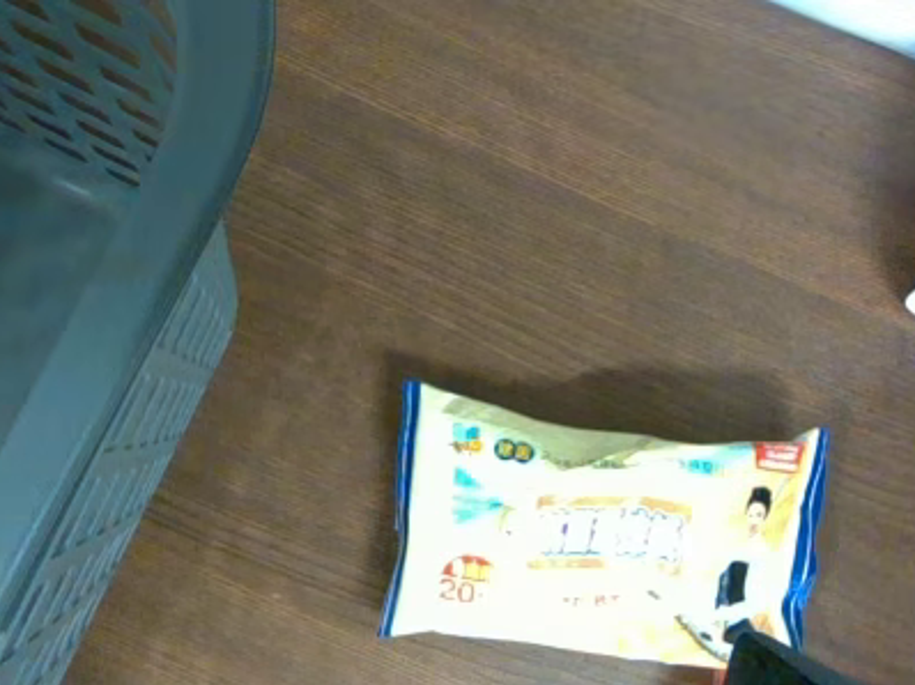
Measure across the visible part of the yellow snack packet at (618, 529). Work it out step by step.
Actual size ~ 22.1 cm
Edges: (395, 508), (814, 549)
Size in the image = sqrt((814 - 395)**2 + (549 - 508)**2) = 421 px
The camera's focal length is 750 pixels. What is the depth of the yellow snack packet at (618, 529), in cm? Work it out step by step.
Depth = focal length * actual size / size in the image = 750 * 22.1 / 421 = 39.4 cm
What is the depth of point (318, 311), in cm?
42.7
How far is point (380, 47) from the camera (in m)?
0.433
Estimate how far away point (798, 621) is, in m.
0.396
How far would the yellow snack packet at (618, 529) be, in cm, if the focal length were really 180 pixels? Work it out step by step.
Depth = focal length * actual size / size in the image = 180 * 22.1 / 421 = 9.4 cm
